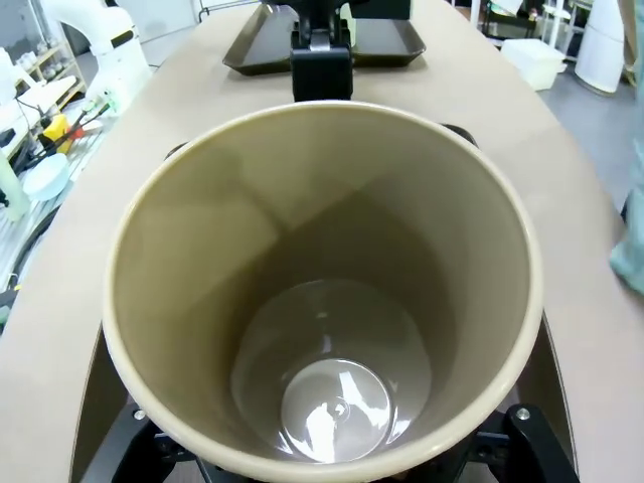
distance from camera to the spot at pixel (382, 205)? 13.6 cm
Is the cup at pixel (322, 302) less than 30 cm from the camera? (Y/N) Y
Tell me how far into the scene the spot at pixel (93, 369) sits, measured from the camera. 19.0 cm
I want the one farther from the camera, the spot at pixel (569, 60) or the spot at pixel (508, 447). the spot at pixel (569, 60)
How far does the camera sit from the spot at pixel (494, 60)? 45.6 cm
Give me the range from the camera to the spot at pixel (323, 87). 24.9 cm
